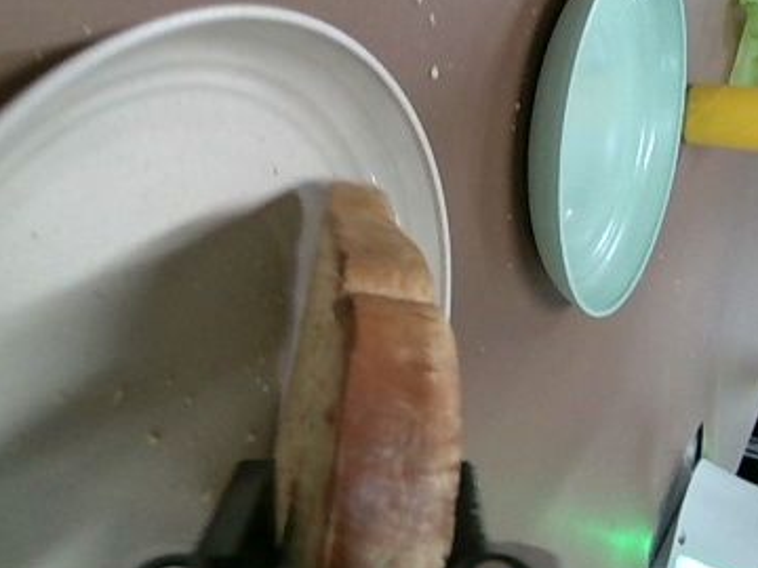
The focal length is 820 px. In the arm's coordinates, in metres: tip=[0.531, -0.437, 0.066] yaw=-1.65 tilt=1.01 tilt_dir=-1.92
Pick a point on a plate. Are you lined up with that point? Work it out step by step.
Plate: pixel (87, 232)
Where the gripper would land if lowered vertically: (119, 405)
Gap right in the image ≈ -0.002 m
Gap up in the image ≈ 0.047 m
Image right, in the arm's axes = (cos(yaw), sin(yaw)) = (cos(-1.65), sin(-1.65)) = (-0.079, -0.997)
Image up, in the arm's axes = (-sin(yaw), cos(yaw)) = (0.997, -0.079)
Move = gap right * image right + gap up * image up = -0.002 * (-0.079, -0.997) + 0.047 * (0.997, -0.079) = (0.047, -0.002) m
Target = tip + move = (0.531, -0.437) + (0.047, -0.002) = (0.578, -0.439) m
Distance to move = sqrt(0.047^2 + (-0.002)^2) = 0.047 m
Lined up (within 0.02 m)? 0.047 >= 0.02, so no
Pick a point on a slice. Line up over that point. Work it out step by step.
Slice: pixel (367, 402)
Where the gripper would land if lowered vertically: (119, 405)
Gap right in the image ≈ -0.013 m (measured in the arm's xy plane; from this camera angle, the point appears right of the landing spot)
Gap up in the image ≈ 0.035 m
Image right, in the arm's axes = (cos(yaw), sin(yaw)) = (cos(-1.65), sin(-1.65)) = (-0.079, -0.997)
Image up, in the arm's axes = (-sin(yaw), cos(yaw)) = (0.997, -0.079)
Move = gap right * image right + gap up * image up = -0.013 * (-0.079, -0.997) + 0.035 * (0.997, -0.079) = (0.036, 0.010) m
Target = tip + move = (0.531, -0.437) + (0.036, 0.010) = (0.567, -0.427) m
Distance to move = sqrt(0.036^2 + 0.010^2) = 0.037 m
Lined up to begin with (within 0.02 m)? 0.037 >= 0.02, so no
